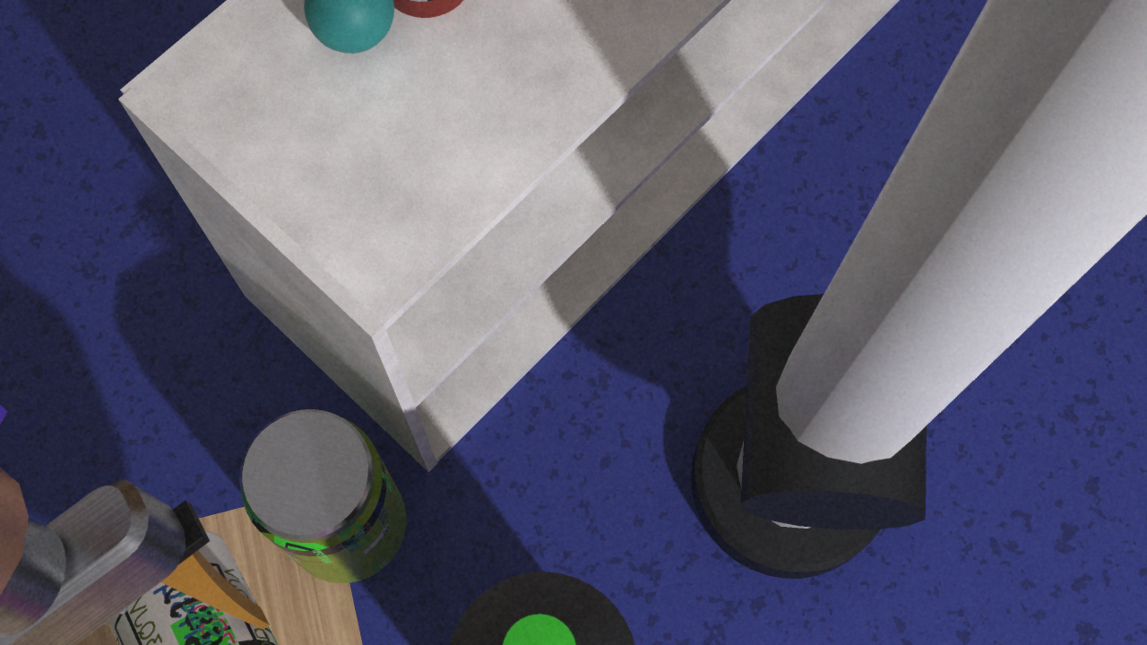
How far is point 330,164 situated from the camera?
651mm

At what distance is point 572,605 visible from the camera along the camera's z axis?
1.976 feet

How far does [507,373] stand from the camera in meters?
0.902

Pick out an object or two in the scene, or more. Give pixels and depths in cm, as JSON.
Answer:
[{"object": "jar", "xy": [323, 495], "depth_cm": 73.2}]

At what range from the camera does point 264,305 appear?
87.1 cm

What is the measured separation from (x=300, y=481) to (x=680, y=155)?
372 millimetres

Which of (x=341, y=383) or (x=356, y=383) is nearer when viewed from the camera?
(x=356, y=383)

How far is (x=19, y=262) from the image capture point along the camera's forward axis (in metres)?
0.933

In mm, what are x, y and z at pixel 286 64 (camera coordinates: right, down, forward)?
(-141, -127, 669)

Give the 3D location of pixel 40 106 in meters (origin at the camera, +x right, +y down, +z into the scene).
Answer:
(-0.380, -0.154, 0.972)

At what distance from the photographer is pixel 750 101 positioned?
968 millimetres

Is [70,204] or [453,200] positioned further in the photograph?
[70,204]

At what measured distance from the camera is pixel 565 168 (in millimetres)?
801

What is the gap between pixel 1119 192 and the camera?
0.367 meters

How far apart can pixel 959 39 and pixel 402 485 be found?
51.3 centimetres

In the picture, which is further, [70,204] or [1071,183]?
[70,204]

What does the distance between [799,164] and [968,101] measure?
0.583m

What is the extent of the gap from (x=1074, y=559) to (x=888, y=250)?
1.583 feet
